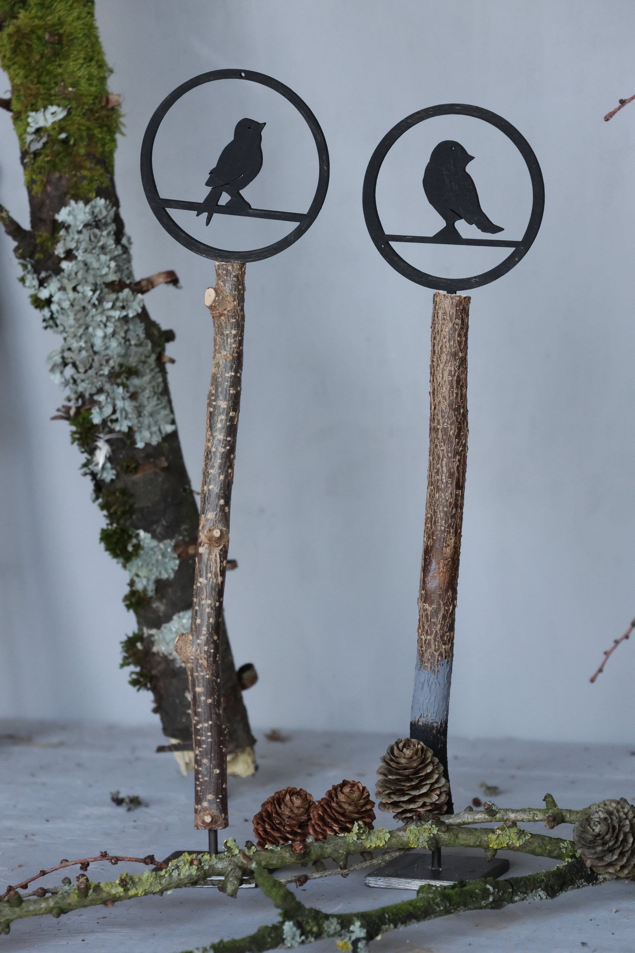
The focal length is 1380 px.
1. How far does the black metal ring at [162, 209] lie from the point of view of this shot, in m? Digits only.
0.515
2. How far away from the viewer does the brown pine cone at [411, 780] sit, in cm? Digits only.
49.9
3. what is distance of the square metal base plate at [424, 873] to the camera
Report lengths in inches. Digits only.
19.9
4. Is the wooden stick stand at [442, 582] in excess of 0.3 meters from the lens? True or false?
true
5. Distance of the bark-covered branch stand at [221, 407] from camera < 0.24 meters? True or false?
false
